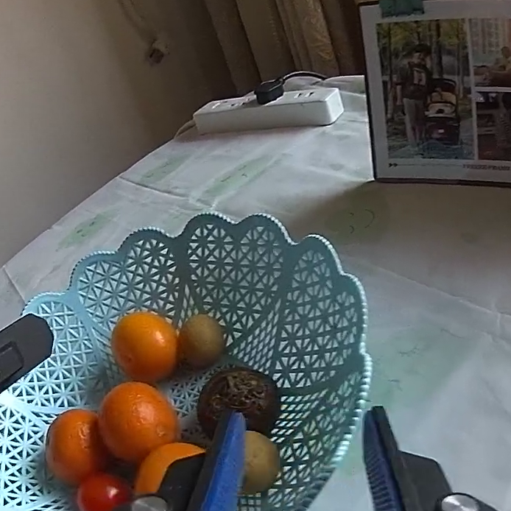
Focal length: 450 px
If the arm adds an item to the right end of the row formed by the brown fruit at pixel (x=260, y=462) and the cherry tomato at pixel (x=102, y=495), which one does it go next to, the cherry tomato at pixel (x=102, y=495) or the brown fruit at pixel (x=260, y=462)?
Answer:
The brown fruit.
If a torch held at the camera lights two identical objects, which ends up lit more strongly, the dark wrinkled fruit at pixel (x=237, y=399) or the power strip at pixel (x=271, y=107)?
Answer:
The dark wrinkled fruit.
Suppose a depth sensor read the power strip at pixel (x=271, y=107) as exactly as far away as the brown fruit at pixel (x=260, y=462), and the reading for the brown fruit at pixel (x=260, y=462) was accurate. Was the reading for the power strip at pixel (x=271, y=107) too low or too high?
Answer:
Too low.
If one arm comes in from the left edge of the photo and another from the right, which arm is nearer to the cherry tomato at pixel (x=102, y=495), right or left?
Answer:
Left.
